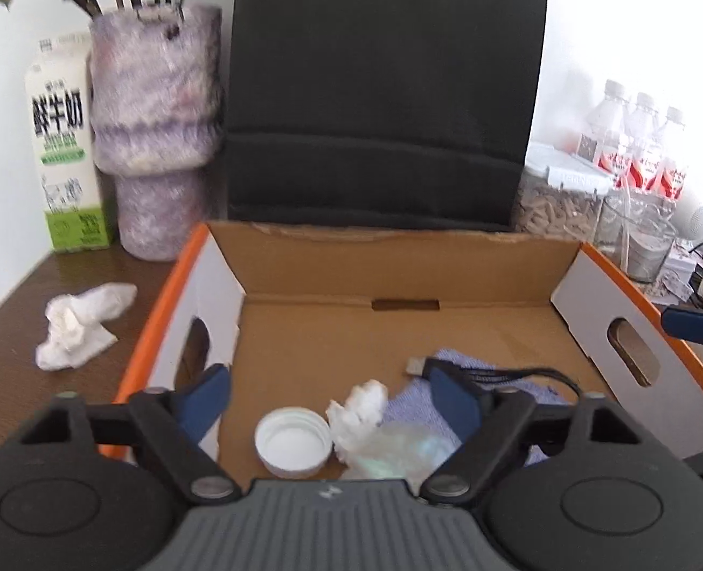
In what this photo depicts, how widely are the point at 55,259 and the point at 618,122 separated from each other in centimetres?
65.5

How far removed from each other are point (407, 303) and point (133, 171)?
0.860 ft

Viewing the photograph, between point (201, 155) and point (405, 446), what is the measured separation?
0.286 metres

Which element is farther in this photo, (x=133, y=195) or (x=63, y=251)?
(x=63, y=251)

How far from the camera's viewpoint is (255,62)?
274 millimetres

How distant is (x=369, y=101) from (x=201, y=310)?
0.204 metres

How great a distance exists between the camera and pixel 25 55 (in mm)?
320

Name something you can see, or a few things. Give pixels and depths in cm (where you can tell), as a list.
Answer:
- purple cloth [423,408]
- milk carton [65,147]: 30.9 cm
- black paper bag [384,82]: 28.9 cm
- crumpled white tissue [357,417]: 19.3 cm
- white cap [292,440]: 20.4 cm
- open cardboard box [389,254]: 31.3 cm

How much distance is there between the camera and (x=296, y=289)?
32.3cm

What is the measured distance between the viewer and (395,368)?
11.04 inches

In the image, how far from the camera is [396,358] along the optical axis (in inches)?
11.36

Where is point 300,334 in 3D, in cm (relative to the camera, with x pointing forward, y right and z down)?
(29.8, -3.8, 3.7)

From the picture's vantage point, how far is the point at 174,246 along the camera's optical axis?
1.192 ft

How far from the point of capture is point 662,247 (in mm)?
348

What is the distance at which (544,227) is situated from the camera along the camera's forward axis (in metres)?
0.357

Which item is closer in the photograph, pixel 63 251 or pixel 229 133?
pixel 229 133

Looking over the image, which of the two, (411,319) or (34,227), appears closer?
(411,319)

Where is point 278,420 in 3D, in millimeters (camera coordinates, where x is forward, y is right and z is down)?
(211, -39, 75)
